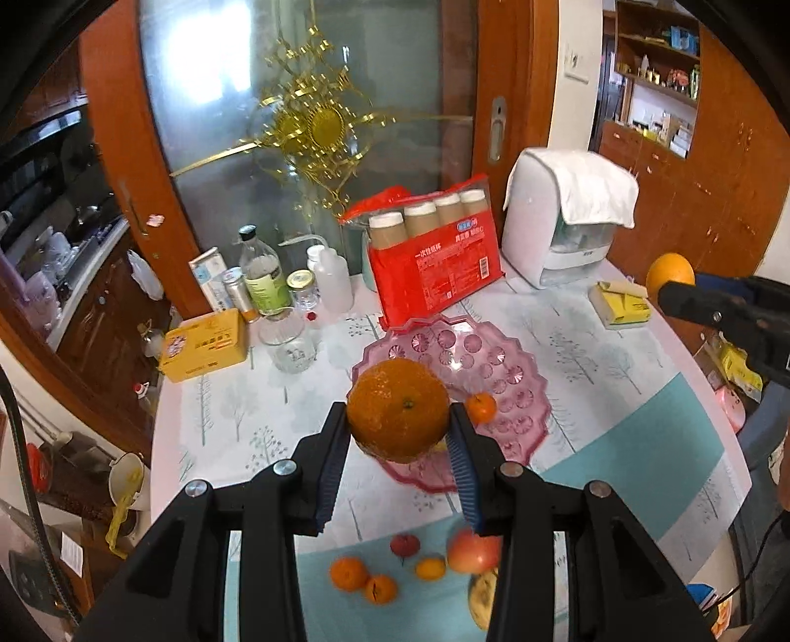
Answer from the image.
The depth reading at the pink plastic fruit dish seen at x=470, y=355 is 47.6 centimetres.
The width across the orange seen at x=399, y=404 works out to 3.7 centimetres.
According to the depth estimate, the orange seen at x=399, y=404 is 10.0 centimetres from the camera.
